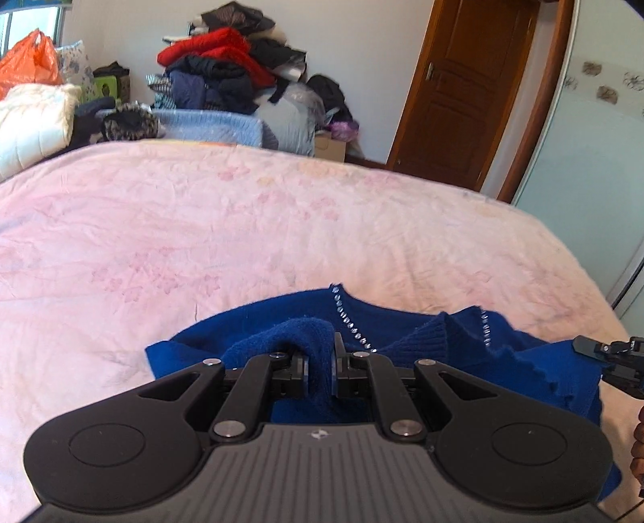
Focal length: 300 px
The depth of the surface at (362,75) is 184.2 cm.
Measured in 3D, the distance from the surface at (564,161) to the surface at (362,75) is 152.6 cm.
In this image, the surface at (238,40) is behind the surface at (564,161) by roughly 34.1 cm.
In the real scene, the surface at (238,40) and the surface at (59,260) are separated by 155.4 cm, point to point.
Between the surface at (498,249) and the surface at (548,276), the distance is 11.9 cm.
Looking through the camera, the surface at (488,91) is about 178.9 cm away.
